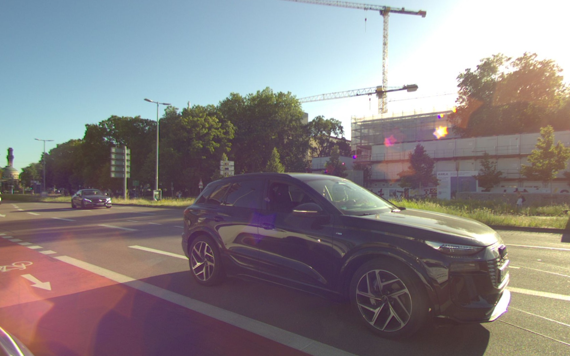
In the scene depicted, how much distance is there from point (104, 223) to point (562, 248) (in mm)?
16058

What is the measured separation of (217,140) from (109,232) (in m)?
58.4

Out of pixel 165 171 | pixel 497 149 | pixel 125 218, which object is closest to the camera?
pixel 125 218

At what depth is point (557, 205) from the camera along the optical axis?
23232 mm

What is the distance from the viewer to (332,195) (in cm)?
475

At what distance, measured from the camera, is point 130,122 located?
249 feet

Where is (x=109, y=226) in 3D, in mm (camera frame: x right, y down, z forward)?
(-7109, 1896, 13871)

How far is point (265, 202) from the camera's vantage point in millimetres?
4949

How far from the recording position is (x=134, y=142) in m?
74.8

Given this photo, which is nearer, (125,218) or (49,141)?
(125,218)

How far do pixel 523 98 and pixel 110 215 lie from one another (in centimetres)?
5275

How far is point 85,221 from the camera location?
53.5 ft

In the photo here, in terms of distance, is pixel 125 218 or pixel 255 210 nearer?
pixel 255 210

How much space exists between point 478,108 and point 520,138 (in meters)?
14.7

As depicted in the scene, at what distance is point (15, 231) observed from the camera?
41.4 feet

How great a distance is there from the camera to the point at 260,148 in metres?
77.6

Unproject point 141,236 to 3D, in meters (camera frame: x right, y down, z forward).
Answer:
(-4.53, 1.80, 10.86)

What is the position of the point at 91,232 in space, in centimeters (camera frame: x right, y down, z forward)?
(-679, 185, 1208)

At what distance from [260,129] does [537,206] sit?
5701 cm

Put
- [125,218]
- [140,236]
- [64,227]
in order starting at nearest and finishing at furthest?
[140,236] < [64,227] < [125,218]

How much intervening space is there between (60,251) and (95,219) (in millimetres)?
9720

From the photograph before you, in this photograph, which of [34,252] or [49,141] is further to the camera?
[49,141]

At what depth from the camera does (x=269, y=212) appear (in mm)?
4279
